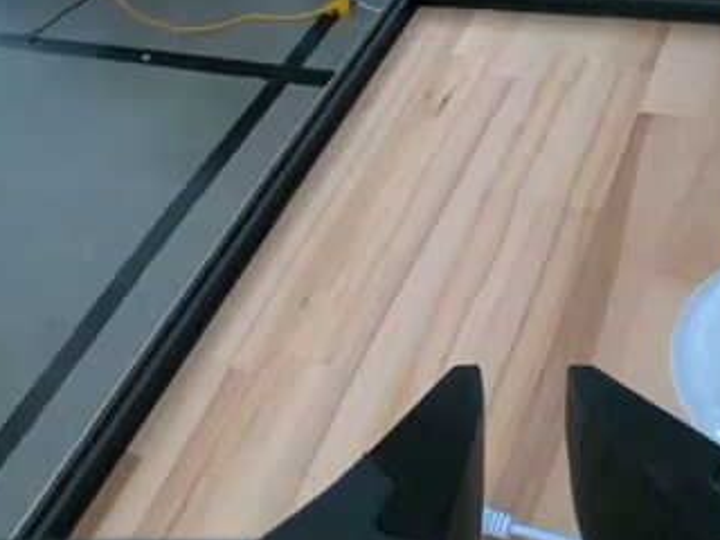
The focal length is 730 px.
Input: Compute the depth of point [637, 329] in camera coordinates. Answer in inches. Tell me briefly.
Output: Relative to the camera, point [637, 329] sits at a depth of 17.4 inches.
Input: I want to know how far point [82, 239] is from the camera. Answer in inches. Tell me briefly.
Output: Point [82, 239] has a depth from the camera of 80.8 inches.
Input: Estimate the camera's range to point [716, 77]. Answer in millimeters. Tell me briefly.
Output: In camera coordinates, point [716, 77] has a depth of 550 millimeters.
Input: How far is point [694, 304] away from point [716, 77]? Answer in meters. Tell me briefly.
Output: The straight-line distance between point [694, 304] and point [716, 77] is 0.374 meters.
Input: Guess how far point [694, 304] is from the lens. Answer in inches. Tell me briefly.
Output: Relative to the camera, point [694, 304] sits at a depth of 10.1 inches.
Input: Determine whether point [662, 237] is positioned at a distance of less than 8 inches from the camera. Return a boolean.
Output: false
